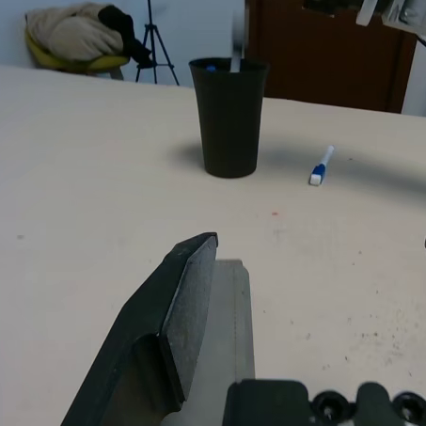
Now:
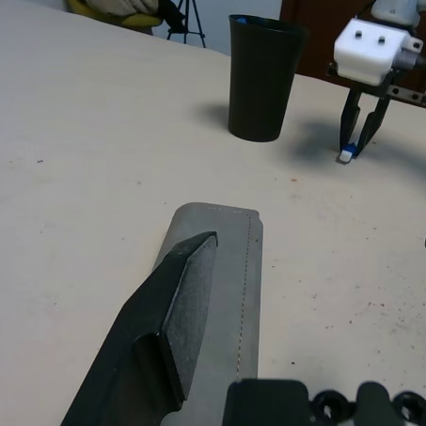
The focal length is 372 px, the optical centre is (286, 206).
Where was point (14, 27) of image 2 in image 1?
out of view
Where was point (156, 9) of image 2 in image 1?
[122, 49]
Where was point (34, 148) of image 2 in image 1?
[12, 223]
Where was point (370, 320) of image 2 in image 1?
[366, 352]
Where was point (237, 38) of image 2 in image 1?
[199, 83]
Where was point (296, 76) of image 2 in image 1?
[264, 102]
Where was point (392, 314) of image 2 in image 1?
[386, 342]
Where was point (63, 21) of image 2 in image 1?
[29, 79]
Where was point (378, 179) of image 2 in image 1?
[358, 198]
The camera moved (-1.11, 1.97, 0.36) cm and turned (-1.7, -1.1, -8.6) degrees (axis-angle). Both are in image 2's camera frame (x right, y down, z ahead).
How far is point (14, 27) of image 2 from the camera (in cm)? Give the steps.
Match in image 1: out of view, so can't triangulate
Depth by eye ≈ 61.9 cm
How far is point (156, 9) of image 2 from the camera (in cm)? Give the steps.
Match in image 1: (122, 49)
Lens distortion: small
Corrected for the turn = (122, 49) rotated by (1.7, 1.1, 8.6) degrees = (154, 15)
Shift in y = 15 − 9 = 6 px, too small to triangulate
Depth by eye ≈ 145.6 cm
